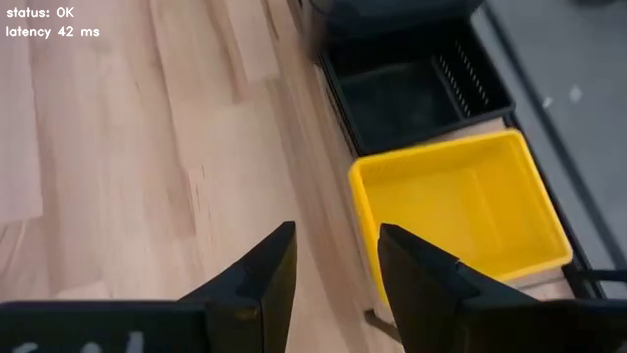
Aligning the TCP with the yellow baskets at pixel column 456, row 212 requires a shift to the right.
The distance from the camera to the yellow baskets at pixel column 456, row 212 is 33 centimetres.
